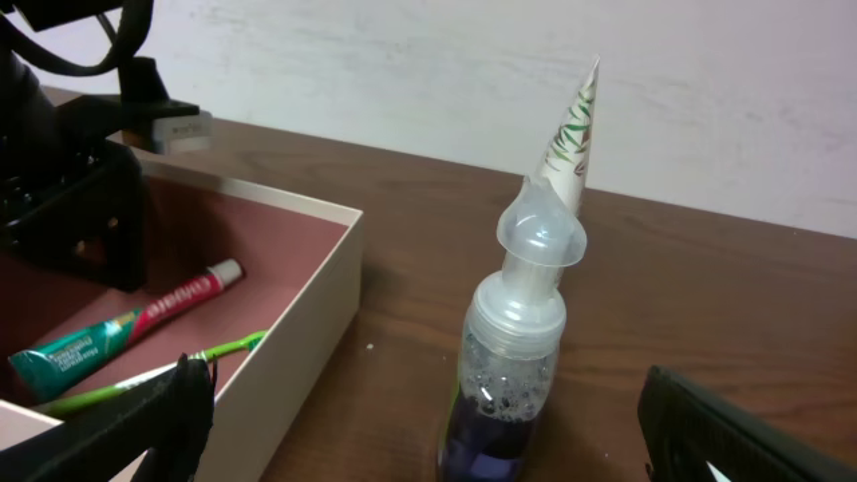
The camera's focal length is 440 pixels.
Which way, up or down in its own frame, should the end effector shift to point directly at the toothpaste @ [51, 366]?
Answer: Down
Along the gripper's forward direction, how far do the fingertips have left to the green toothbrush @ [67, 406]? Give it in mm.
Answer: 116 millimetres
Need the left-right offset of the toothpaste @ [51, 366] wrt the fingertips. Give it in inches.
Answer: Left by 8.9 inches
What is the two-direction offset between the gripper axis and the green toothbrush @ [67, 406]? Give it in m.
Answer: Left by 0.211 metres; down by 0.124 metres
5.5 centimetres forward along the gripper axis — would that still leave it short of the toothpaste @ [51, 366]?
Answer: Yes
